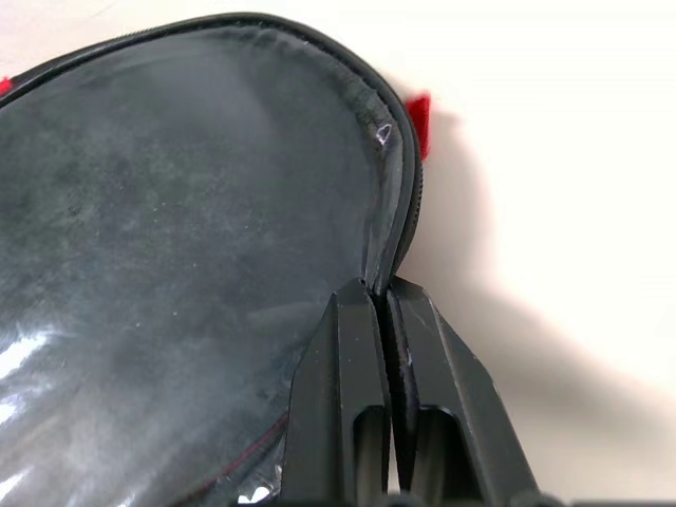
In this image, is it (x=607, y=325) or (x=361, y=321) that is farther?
(x=607, y=325)

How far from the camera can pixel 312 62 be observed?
5.27 inches

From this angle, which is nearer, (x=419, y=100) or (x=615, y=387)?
(x=615, y=387)

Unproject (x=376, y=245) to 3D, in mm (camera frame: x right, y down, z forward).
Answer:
(10, -2, 97)

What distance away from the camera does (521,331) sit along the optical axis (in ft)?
0.35

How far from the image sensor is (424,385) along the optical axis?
6.4cm

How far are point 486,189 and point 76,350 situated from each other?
0.405 ft

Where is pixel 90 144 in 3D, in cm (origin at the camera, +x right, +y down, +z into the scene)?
(-8.3, -3.7, 14.2)

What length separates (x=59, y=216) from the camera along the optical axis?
0.425 feet

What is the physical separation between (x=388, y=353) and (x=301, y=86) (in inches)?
3.68

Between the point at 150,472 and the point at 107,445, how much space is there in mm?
14

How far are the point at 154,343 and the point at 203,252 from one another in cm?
2.7

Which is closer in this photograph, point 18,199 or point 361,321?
point 361,321

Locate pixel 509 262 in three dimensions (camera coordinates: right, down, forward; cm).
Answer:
(4.9, 0.3, 11.6)

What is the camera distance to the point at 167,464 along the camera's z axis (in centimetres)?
9.0

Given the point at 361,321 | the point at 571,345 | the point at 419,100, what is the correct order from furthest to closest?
1. the point at 419,100
2. the point at 571,345
3. the point at 361,321

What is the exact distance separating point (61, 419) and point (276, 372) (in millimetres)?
55

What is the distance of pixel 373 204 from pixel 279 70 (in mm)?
63

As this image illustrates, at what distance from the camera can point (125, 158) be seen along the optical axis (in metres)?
0.14

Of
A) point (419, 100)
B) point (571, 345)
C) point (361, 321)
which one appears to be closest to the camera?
point (361, 321)

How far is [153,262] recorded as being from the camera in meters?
0.12

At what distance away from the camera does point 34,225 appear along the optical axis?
0.13m

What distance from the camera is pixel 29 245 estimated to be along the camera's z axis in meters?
0.12
